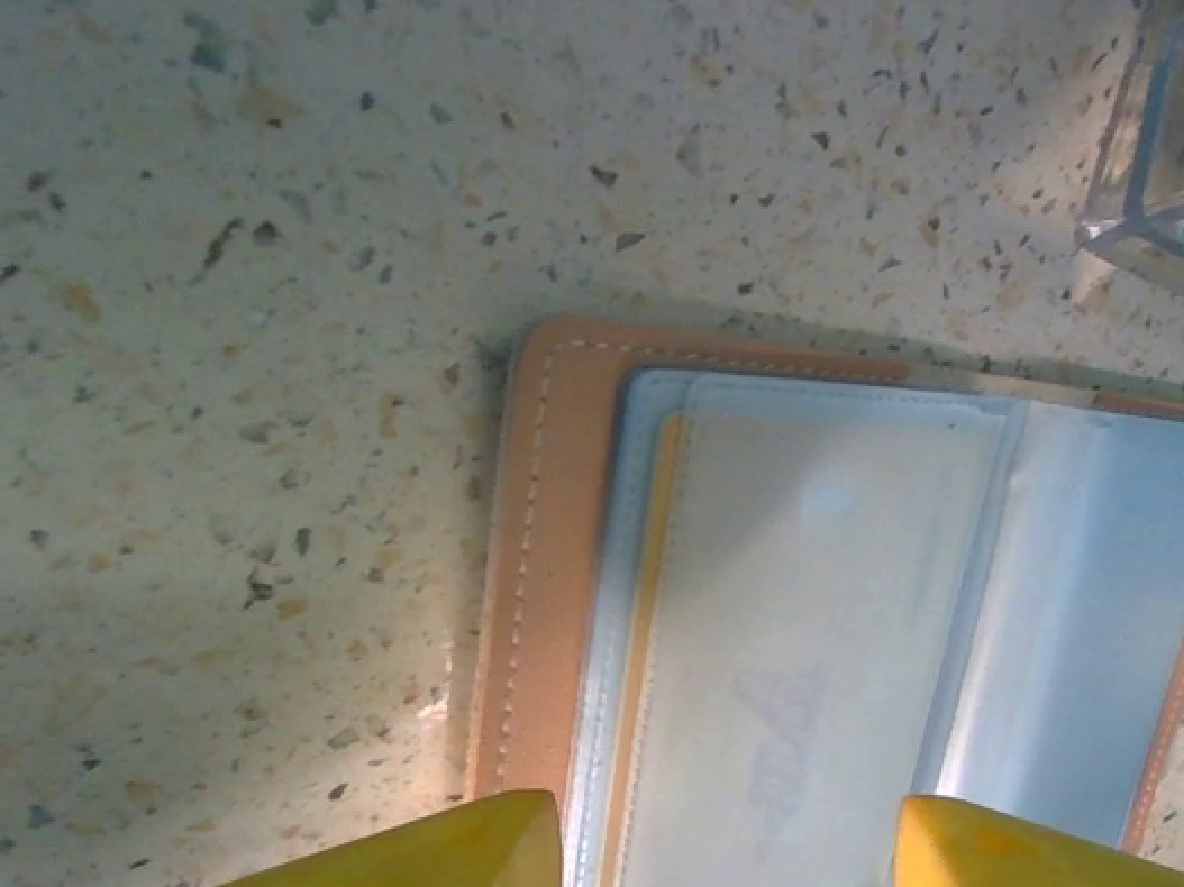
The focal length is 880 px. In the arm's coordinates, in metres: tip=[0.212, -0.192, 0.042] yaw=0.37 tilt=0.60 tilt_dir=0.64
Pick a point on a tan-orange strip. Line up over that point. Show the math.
Tan-orange strip: pixel (634, 674)
Spot straight below the gripper: (611, 722)
Offset right in the picture ≈ 0.003 m
Offset up in the picture ≈ 0.006 m
Picture right, in the arm's axes = (cos(yaw), sin(yaw)) = (cos(0.37), sin(0.37)) = (0.932, 0.362)
Picture up, in the arm's axes = (-sin(yaw), cos(yaw)) = (-0.362, 0.932)
Move = offset right × picture right + offset up × picture up = 0.003 × (0.932, 0.362) + 0.006 × (-0.362, 0.932) = (0.001, 0.007) m
Goal = tip + move = (0.212, -0.192) + (0.001, 0.007) = (0.213, -0.185) m
Length of the move = √(0.001² + 0.007²) = 0.007 m
Lined up already (within 0.02 m)? 0.007 < 0.02, so yes
